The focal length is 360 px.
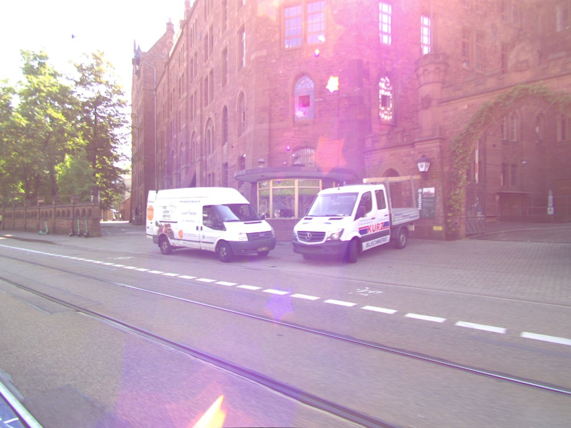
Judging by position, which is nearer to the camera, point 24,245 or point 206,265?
point 206,265

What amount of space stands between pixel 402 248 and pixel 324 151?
23.1ft

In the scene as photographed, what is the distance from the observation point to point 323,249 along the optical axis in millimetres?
10498

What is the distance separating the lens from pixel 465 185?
563 inches

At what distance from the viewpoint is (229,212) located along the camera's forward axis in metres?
13.2

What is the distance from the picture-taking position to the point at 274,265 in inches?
432

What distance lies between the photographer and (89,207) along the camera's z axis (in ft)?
75.7

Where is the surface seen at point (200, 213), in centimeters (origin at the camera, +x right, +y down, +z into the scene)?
(-299, 0, 1229)

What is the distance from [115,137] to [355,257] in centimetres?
3872

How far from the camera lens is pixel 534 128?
2546 cm

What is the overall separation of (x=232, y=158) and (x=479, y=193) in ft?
45.2

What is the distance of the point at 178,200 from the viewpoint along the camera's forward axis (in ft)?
43.6

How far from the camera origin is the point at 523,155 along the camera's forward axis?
2484cm

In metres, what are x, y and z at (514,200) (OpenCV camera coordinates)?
(15.78, -0.92, 25.64)

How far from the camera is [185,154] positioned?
33.7m

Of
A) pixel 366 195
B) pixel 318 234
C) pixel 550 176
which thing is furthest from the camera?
pixel 550 176

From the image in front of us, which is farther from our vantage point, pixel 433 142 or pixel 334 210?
pixel 433 142

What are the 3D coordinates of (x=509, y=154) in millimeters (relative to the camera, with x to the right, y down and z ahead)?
(14741, -3845, 24426)

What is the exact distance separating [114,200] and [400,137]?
35400mm

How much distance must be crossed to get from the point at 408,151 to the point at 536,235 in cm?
609

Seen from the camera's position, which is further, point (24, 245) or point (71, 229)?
point (71, 229)

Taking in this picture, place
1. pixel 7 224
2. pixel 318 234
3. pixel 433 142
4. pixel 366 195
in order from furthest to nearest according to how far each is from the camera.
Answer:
pixel 7 224 > pixel 433 142 > pixel 366 195 > pixel 318 234

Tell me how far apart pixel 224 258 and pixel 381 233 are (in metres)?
5.21
